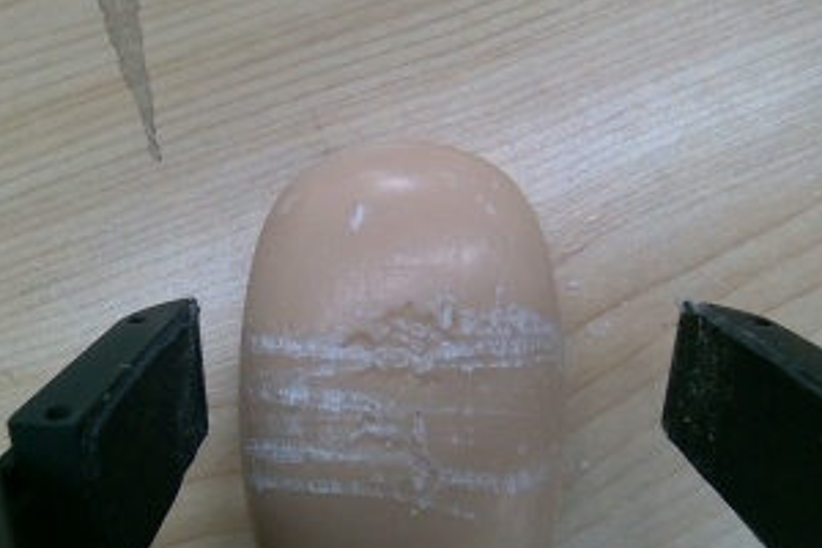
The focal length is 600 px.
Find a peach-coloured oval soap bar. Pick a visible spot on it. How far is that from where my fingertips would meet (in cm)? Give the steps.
Where the fingertips would meet: at (428, 334), depth ≈ 11.2 cm
Peach-coloured oval soap bar: at (406, 382), depth ≈ 9.8 cm
Ahead = object depth - fingertip depth = 9.8 - 11.2 = -1.4 cm
Right of the fingertips ≈ -0.5 cm
Down from the fingertips ≈ 0.8 cm
Straight-line distance = √(ahead² + right² + down²) = √((-1.4)² + (-0.5)² + 0.8²) = 1.7 cm
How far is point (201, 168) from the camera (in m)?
0.129
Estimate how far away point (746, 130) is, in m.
0.124
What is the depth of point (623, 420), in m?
0.122
